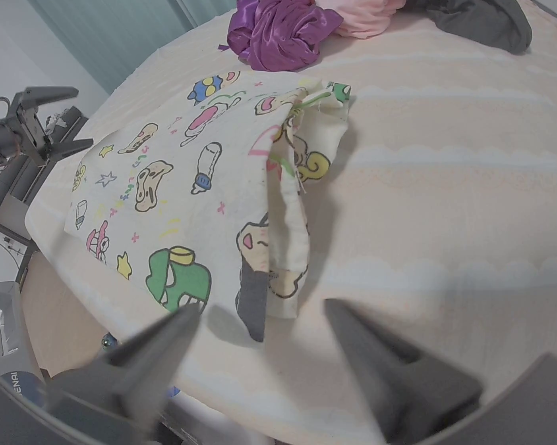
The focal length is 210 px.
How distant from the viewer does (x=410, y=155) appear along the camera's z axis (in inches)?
4.76

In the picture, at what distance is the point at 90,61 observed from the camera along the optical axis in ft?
4.077

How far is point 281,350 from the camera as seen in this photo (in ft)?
0.327

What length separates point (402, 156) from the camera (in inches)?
4.84

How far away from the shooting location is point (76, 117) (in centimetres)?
144.4

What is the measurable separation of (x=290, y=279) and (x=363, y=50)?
0.271 m

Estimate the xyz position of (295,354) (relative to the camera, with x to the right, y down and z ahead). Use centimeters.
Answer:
(1.0, 6.7, 9.7)

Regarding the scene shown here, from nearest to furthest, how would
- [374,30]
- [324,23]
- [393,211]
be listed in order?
[393,211] < [324,23] < [374,30]

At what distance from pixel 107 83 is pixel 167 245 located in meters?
2.833

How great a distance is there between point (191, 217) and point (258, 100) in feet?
0.305

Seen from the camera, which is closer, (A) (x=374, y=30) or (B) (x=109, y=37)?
(A) (x=374, y=30)

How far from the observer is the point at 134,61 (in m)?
1.320

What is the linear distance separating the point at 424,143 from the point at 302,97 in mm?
90

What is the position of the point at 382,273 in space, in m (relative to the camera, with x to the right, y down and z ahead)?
(0.053, 0.027, 0.100)

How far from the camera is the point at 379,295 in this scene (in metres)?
0.097

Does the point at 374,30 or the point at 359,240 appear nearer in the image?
the point at 359,240

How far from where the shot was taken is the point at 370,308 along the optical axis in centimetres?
9.5

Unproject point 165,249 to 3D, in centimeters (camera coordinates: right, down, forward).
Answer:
(-7.1, 1.8, 11.9)

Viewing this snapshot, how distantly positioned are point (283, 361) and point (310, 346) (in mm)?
16

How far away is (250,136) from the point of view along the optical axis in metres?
0.108

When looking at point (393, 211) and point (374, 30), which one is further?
point (374, 30)

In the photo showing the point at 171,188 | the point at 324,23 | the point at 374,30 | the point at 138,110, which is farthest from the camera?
the point at 138,110

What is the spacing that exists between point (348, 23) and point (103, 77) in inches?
108.53
